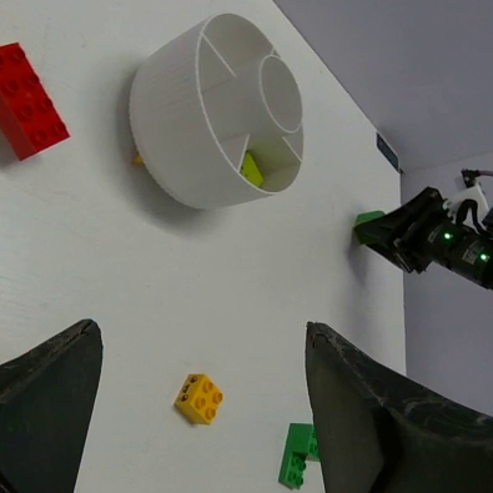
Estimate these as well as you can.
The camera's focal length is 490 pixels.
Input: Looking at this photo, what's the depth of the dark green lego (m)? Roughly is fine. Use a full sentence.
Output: In this image, the depth of the dark green lego is roughly 0.75 meters.
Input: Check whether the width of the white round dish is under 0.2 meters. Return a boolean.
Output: true
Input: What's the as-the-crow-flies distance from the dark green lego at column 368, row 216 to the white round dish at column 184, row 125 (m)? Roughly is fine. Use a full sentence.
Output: Taking depth into account, the dark green lego and the white round dish are 0.47 meters apart.
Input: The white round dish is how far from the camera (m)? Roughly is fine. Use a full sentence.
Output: The camera sees the white round dish at a depth of 0.36 meters.
